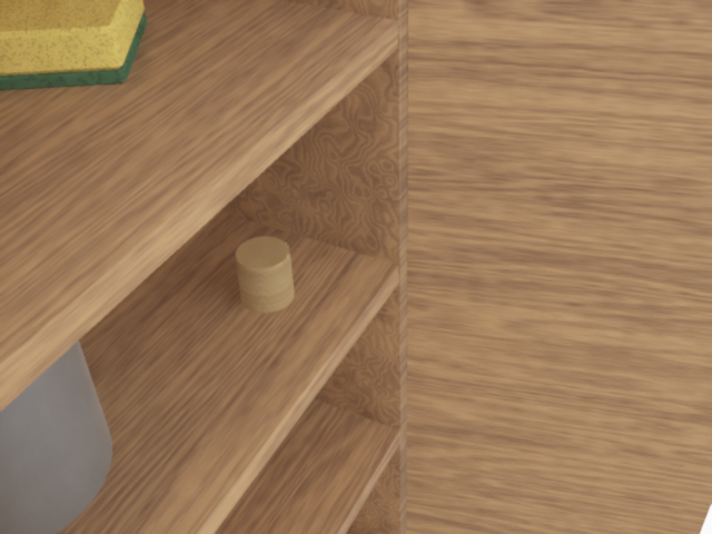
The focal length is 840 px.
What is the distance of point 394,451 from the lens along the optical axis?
1.855 ft

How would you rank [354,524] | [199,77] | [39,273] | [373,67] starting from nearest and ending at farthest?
1. [39,273]
2. [199,77]
3. [373,67]
4. [354,524]

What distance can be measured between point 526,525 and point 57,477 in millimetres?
381

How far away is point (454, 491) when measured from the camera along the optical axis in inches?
23.68

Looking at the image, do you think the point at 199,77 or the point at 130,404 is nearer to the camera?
the point at 199,77

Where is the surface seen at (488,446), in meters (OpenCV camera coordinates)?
(0.089, 0.121, 0.563)

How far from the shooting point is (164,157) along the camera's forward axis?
0.975 feet

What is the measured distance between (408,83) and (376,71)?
1.7cm

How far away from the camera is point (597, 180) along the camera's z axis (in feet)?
1.373

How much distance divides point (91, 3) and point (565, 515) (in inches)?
17.85

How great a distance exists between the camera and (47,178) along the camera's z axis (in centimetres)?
28.9

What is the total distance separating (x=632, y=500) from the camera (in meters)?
0.564

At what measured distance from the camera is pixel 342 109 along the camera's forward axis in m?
0.428

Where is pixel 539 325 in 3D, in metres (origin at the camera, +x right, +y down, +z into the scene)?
(0.106, 0.034, 0.486)

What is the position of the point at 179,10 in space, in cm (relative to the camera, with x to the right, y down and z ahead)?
(-8.4, -12.3, 40.1)

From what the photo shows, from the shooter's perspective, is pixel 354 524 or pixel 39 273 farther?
pixel 354 524

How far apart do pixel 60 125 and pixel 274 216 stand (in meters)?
0.193

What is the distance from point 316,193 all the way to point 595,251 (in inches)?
6.12

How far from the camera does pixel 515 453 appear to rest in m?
0.561

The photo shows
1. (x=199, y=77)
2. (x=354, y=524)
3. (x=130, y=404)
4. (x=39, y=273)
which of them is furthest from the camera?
(x=354, y=524)

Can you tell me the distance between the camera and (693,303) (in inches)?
17.78

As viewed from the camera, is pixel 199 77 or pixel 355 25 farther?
pixel 355 25

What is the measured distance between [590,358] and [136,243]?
1.044 ft
